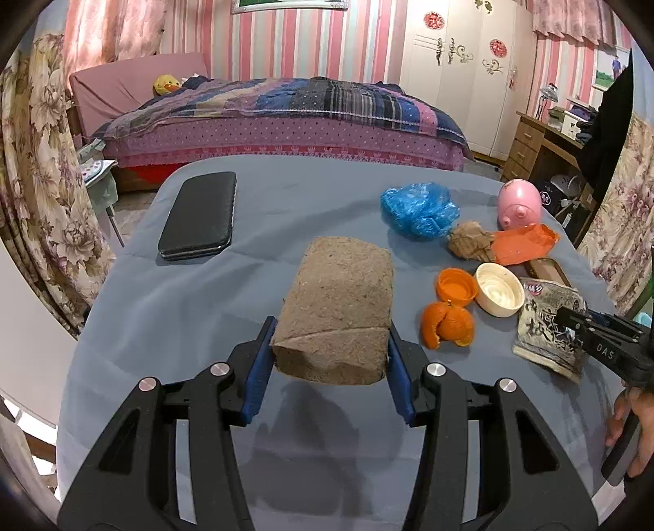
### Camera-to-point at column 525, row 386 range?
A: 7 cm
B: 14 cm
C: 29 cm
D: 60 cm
B

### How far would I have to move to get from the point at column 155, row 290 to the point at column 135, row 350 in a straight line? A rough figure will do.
6 cm.

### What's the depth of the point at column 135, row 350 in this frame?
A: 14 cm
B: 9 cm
A

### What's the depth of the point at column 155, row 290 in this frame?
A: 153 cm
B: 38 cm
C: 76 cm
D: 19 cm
D

